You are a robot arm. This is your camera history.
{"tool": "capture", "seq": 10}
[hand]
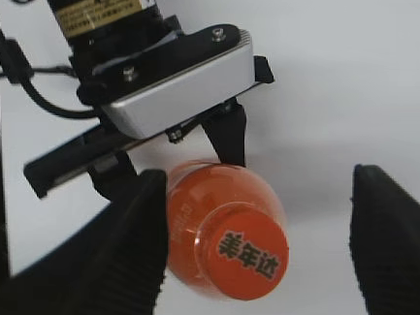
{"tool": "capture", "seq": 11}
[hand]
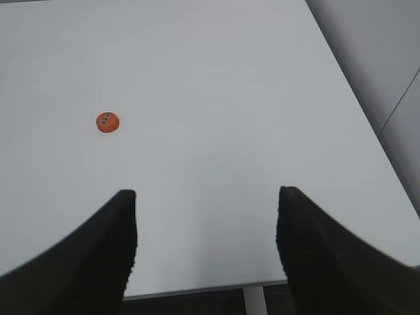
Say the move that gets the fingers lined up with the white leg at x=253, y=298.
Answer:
Right by 2.1in / down by 9.3in
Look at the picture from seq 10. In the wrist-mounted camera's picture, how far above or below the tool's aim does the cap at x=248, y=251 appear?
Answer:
Down by 1.5in
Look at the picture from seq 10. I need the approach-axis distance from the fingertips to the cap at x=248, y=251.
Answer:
1.0in
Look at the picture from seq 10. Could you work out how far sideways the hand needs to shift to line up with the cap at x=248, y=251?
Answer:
Left by 0.2in
